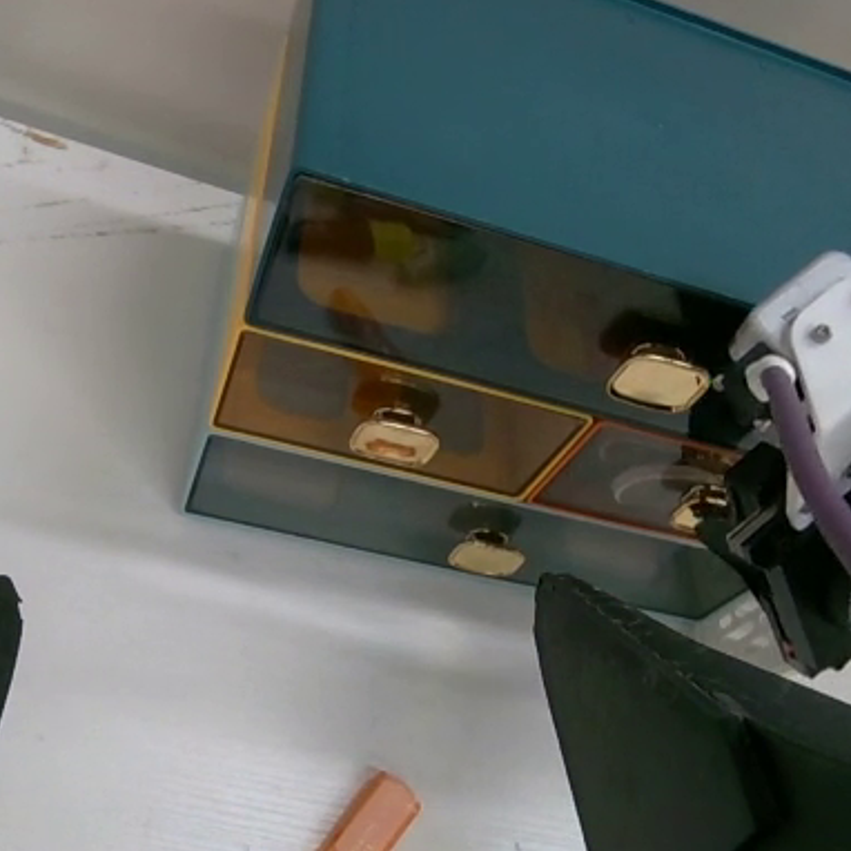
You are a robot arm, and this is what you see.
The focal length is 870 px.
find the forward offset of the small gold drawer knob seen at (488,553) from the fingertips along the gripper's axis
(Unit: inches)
About 7.3 inches
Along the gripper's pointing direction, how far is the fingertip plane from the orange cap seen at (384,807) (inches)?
About 2.5 inches
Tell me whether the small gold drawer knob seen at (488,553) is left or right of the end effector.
Right
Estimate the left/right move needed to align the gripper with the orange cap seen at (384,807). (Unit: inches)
1.7 inches to the right
